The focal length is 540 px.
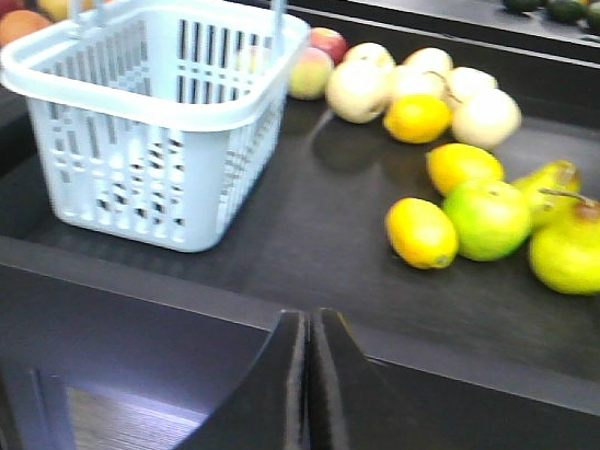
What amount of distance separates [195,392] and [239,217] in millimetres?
205

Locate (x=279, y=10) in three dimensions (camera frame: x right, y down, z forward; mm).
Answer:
(-17, -181, 456)

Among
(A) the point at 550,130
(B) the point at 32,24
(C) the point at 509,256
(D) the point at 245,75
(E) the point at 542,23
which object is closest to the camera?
(C) the point at 509,256

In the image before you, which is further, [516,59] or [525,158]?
[516,59]

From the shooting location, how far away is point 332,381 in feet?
0.28

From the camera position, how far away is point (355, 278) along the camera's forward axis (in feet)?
1.60

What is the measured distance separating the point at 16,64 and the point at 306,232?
0.28 metres

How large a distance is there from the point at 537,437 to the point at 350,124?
50.6cm

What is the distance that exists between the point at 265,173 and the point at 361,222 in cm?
13.0

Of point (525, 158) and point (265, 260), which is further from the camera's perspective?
point (525, 158)

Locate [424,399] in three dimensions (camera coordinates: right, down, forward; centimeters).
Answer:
(7.6, 10.7, 33.3)

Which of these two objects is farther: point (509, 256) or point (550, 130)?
point (550, 130)

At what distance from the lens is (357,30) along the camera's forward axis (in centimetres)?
92.1

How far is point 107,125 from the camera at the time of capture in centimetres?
40.8

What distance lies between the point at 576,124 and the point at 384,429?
90.8 cm

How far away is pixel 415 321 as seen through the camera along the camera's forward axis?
45.4 centimetres

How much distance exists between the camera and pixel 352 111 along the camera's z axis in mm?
724

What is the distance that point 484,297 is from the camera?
491 mm

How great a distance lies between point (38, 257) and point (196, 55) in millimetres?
364

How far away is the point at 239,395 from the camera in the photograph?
0.08 meters

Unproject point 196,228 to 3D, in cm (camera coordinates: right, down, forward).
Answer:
(-8.8, 0.3, 45.9)

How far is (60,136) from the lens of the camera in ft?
1.39

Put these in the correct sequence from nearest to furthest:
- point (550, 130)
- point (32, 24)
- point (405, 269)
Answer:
point (405, 269)
point (32, 24)
point (550, 130)
